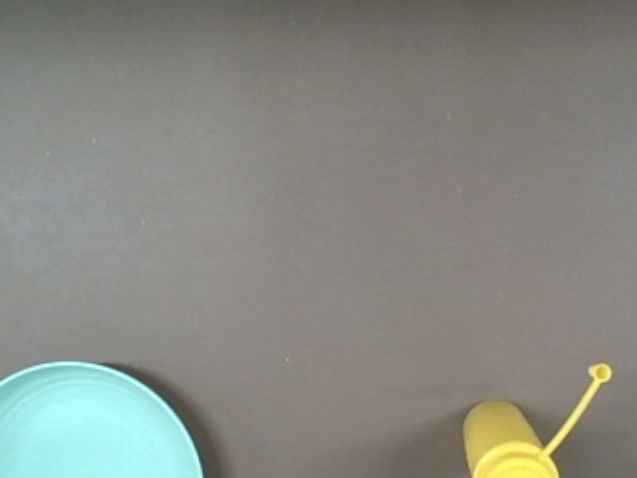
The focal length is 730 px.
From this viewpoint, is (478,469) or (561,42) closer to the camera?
(478,469)

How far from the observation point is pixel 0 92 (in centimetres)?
58.2

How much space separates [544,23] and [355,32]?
13.7 centimetres

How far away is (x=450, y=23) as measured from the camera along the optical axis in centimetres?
53.6

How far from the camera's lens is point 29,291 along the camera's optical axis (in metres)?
0.573

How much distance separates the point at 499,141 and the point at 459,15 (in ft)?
0.311

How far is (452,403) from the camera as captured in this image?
1.720ft

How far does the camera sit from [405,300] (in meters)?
0.532

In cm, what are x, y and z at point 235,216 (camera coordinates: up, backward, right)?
(1.6, -55.3, -6.1)

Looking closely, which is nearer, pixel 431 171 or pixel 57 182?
pixel 431 171

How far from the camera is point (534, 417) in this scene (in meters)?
0.515

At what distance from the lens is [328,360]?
53.8 centimetres

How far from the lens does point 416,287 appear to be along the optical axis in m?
0.531

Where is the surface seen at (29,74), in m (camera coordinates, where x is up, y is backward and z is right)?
(0.123, -0.580, -0.217)

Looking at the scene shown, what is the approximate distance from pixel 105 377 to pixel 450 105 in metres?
0.324

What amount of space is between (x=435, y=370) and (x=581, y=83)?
233 millimetres

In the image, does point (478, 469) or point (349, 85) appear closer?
point (478, 469)

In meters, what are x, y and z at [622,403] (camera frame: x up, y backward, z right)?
(-0.121, -0.507, 0.224)

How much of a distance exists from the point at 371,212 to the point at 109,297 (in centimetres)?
21.0

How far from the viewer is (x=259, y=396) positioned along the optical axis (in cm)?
54.5

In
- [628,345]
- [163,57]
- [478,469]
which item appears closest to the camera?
[478,469]

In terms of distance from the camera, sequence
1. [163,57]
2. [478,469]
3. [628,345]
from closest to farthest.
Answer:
[478,469] → [628,345] → [163,57]

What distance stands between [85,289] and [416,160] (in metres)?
0.269
